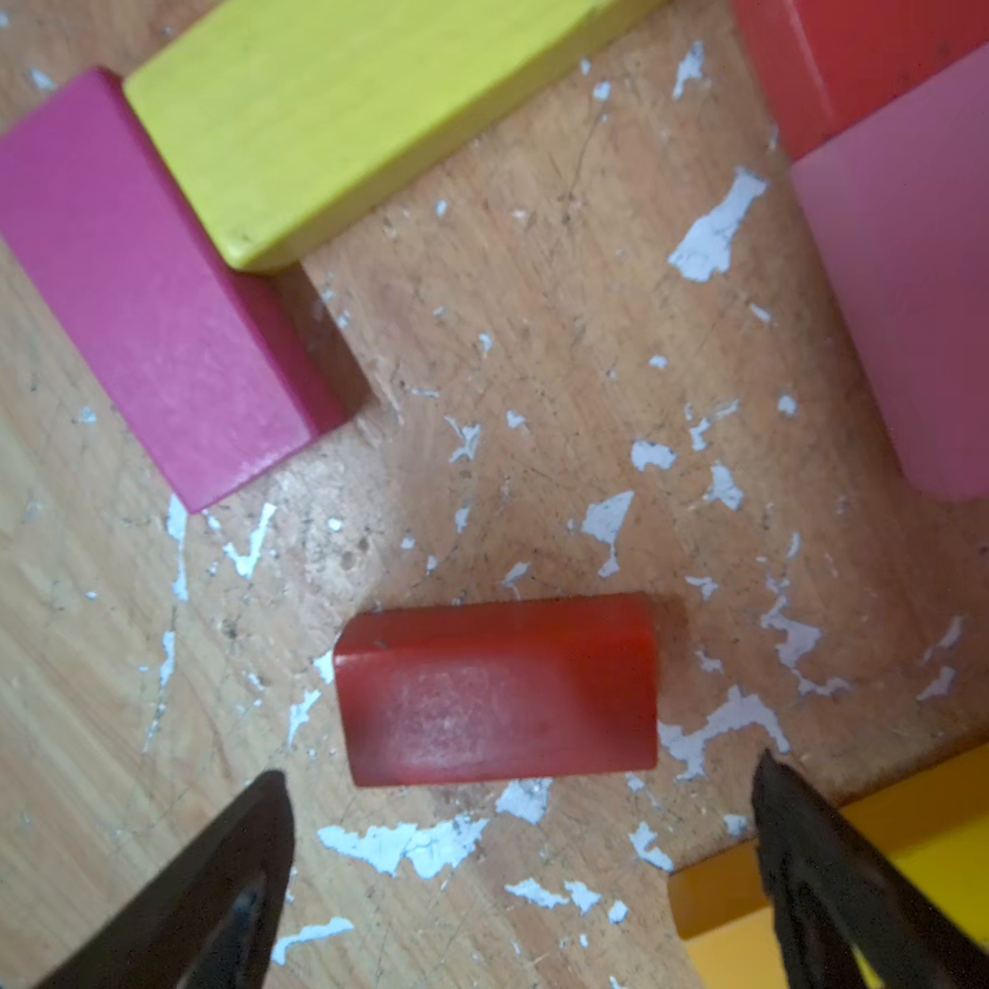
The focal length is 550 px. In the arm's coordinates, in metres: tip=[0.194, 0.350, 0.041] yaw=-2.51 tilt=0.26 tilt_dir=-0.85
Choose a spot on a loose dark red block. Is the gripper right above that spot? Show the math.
Loose dark red block: at (494, 690)
Spot straight below the gripper: (528, 752)
Gap right in the image ~ -0.006 m
Gap up in the image ~ 0.012 m
Image right, in the arm's axes = (cos(yaw), sin(yaw)) = (cos(-2.51), sin(-2.51)) = (-0.807, -0.590)
Image up, in the arm's axes = (-sin(yaw), cos(yaw)) = (0.590, -0.807)
Move = gap right * image right + gap up * image up = -0.006 * (-0.807, -0.590) + 0.012 * (0.590, -0.807) = (0.012, -0.006) m
Goal = tip + move = (0.194, 0.350) + (0.012, -0.006) = (0.206, 0.344) m
Length of the move = sqrt(0.012**2 + (-0.006)**2) = 0.013 m
Lined up (within 0.02 m)? 0.013 < 0.02, so yes
